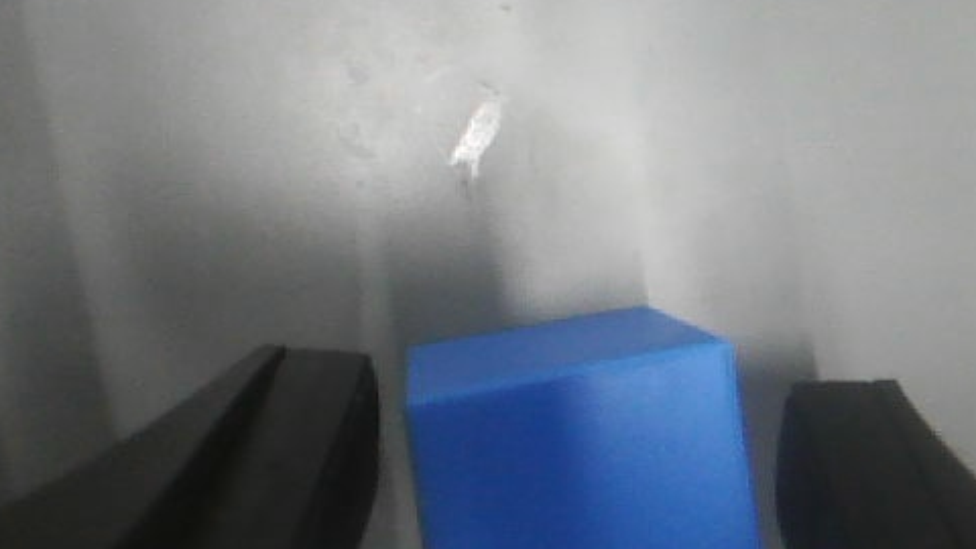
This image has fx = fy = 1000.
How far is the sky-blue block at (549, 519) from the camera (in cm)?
10.6
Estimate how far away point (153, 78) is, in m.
0.130
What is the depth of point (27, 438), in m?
0.126
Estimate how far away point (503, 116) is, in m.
0.139
